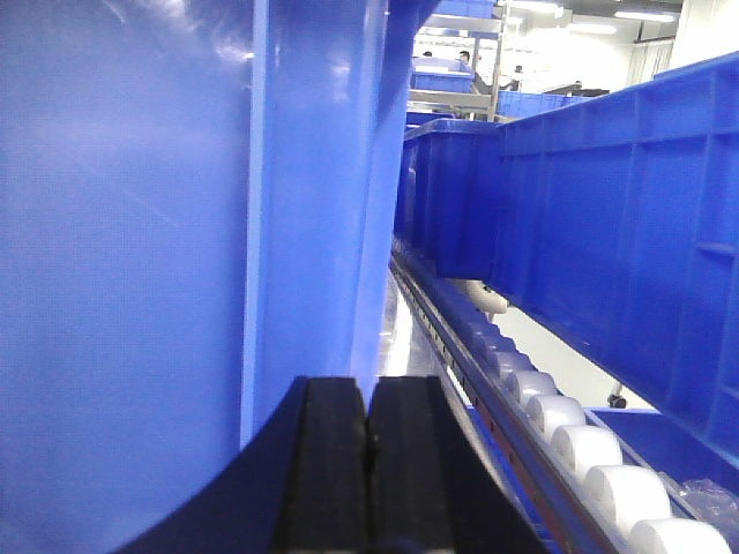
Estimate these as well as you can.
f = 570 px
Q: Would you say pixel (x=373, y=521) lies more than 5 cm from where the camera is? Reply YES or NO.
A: YES
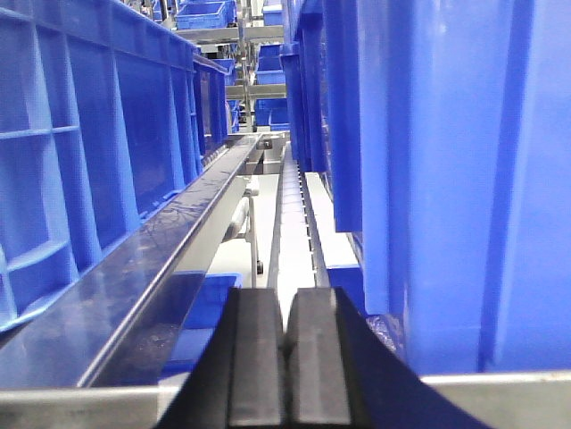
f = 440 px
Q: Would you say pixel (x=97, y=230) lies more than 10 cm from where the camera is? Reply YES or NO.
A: YES
